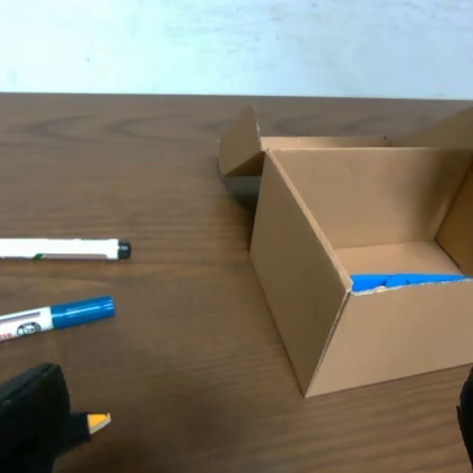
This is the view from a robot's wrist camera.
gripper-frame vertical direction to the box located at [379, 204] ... Down
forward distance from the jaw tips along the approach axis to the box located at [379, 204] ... 26.7 cm
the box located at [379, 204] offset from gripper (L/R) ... Right by 10.0 cm
